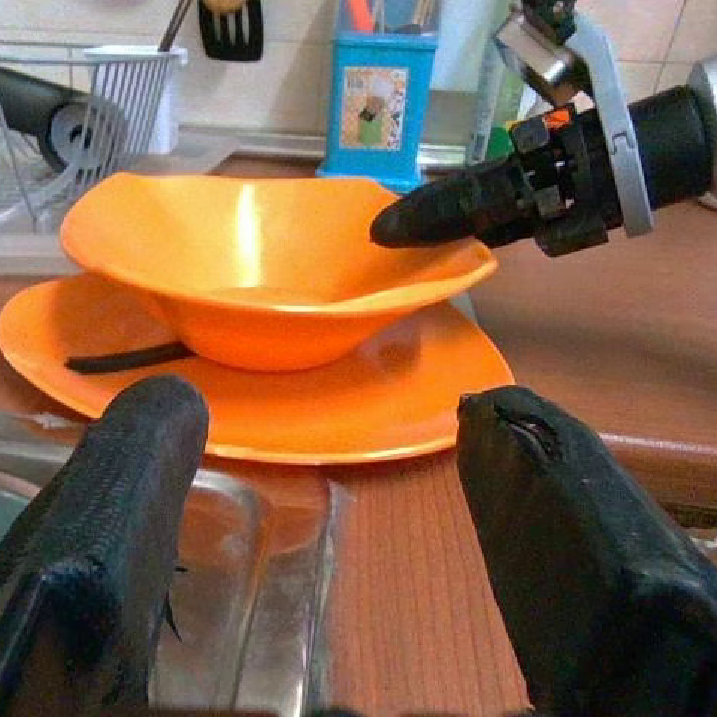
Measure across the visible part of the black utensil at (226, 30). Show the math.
Physical size ≈ 7.3 cm
Endpoints: (200, 30), (262, 30)
Size in the image = 262 − 200 = 62 px
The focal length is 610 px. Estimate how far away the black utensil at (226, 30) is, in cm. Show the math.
Distance = focal length × physical size ÷ size in the image = 610 × 7.3 ÷ 62 = 71.8 cm
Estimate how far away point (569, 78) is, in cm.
26.0
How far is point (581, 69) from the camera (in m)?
0.256
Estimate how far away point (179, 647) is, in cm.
16.0
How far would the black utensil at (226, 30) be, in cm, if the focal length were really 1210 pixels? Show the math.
Distance = focal length × physical size ÷ size in the image = 1210 × 7.3 ÷ 62 = 142.5 cm
